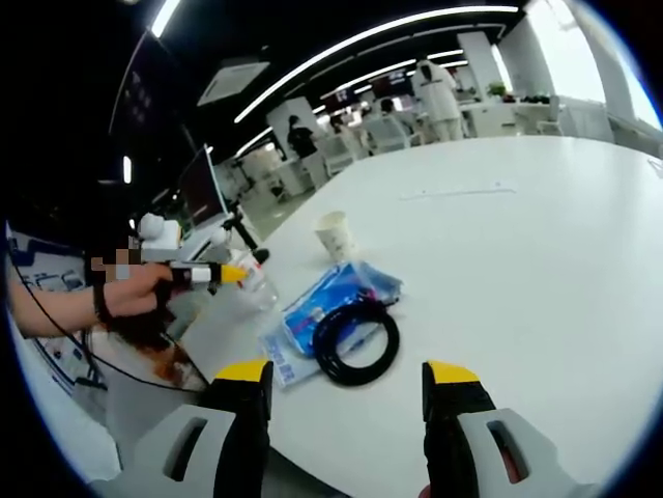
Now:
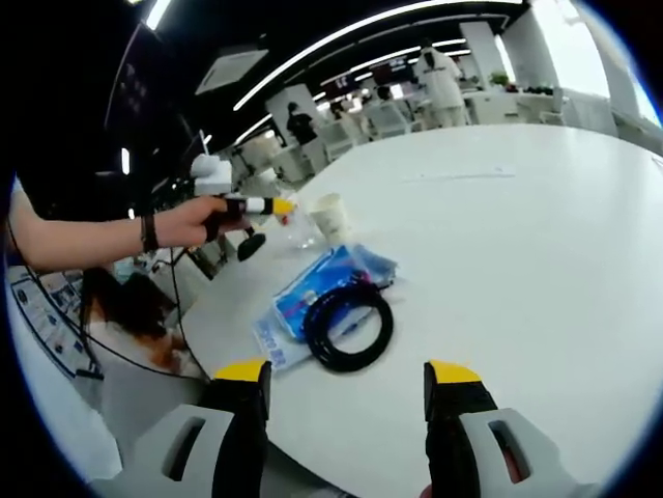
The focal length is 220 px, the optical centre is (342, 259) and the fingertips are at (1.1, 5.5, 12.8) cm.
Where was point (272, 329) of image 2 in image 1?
[280, 345]
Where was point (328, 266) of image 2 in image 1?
[335, 283]
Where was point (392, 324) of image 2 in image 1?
[398, 339]
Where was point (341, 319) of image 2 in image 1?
[348, 334]
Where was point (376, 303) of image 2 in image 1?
[382, 319]
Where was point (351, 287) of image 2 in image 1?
[358, 305]
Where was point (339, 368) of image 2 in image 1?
[347, 382]
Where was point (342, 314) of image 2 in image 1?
[349, 330]
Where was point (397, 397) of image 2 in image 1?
[403, 409]
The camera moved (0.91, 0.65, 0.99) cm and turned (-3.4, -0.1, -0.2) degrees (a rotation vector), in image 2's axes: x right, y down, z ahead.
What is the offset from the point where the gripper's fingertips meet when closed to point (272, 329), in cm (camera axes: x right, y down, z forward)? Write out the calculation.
In image 1: (280, 345)
Lens distortion: small
Without the rotation = (280, 345) rotated by (3.4, 0.1, 0.2) degrees = (281, 330)
Parallax in x = 281 - 272 = 9 px, too small to triangulate
Depth by eye: about 29.0 cm
Right of the camera: about -9.8 cm
Down from the camera: about 10.0 cm
Offset = (right, down, depth) - fingertips = (-9.8, 10.0, 29.0) - (1.1, 5.5, 12.8) = (-10.9, 4.5, 16.2) cm
Between the fingers? no
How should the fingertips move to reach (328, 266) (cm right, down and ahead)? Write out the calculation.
In image 1: (335, 283)
Lens distortion: small
Without the rotation = (335, 283) rotated by (3.4, 0.1, 0.2) degrees = (335, 270)
Parallax in x = 335 - 328 = 7 px, too small to triangulate
Depth by eye: about 30.7 cm
Right of the camera = (x - centre x) * depth / focal length = (328 - 342) * 30.7 / 220 = -2.0 cm
Down from the camera = (y - centre y) * depth / focal length = (266 - 259) * 30.7 / 220 = 1.0 cm
Offset = (right, down, depth) - fingertips = (-2.0, 1.0, 30.7) - (1.1, 5.5, 12.8) = (-3.1, -4.5, 17.9) cm
Between the fingers? no
